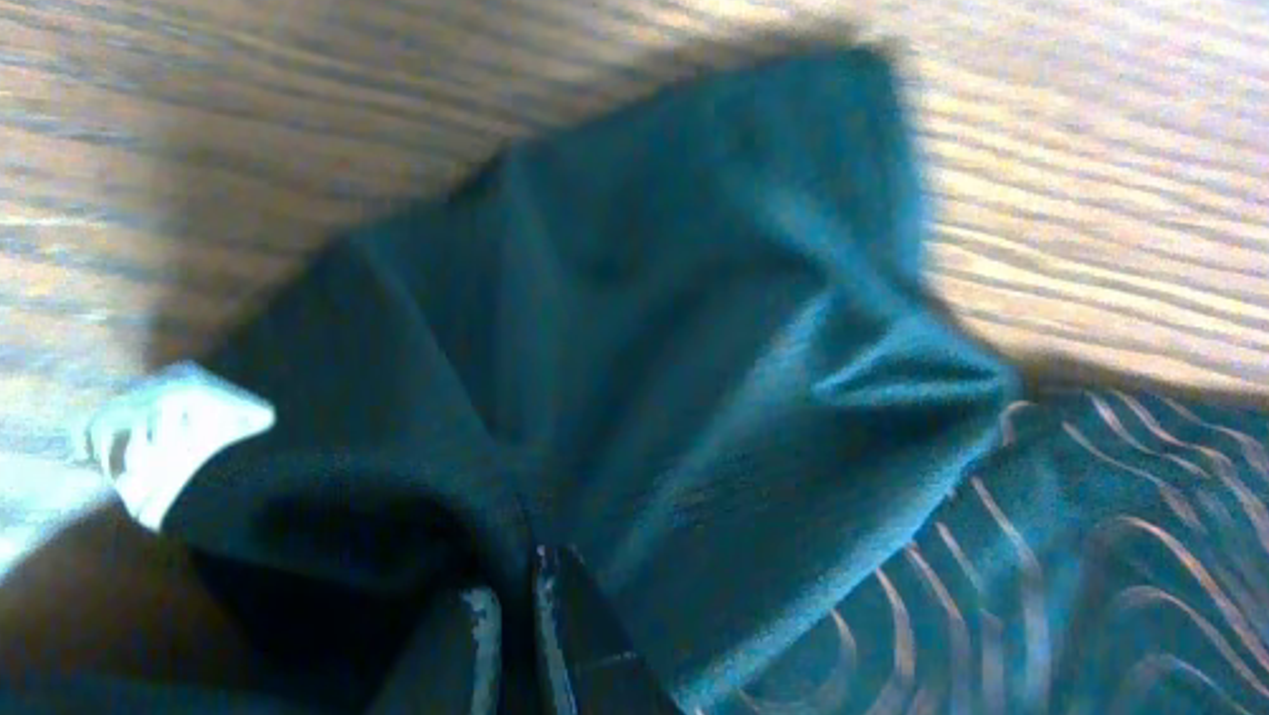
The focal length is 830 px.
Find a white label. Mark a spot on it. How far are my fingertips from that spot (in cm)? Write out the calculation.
Where the fingertips would meet: pixel (510, 587), depth ≈ 9.5 cm
White label: pixel (188, 412), depth ≈ 14.2 cm
Forward = object depth − fingertip depth = 14.2 − 9.5 = 4.7 cm
Right of the fingertips ≈ -5.6 cm
Down from the fingertips ≈ -1.4 cm
Straight-line distance = √(forward² + right² + down²) = √(4.7² + (-5.6)² + (-1.4)²) = 7.4 cm
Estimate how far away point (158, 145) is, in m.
0.146
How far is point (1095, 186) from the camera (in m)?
0.206
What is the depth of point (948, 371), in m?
0.188
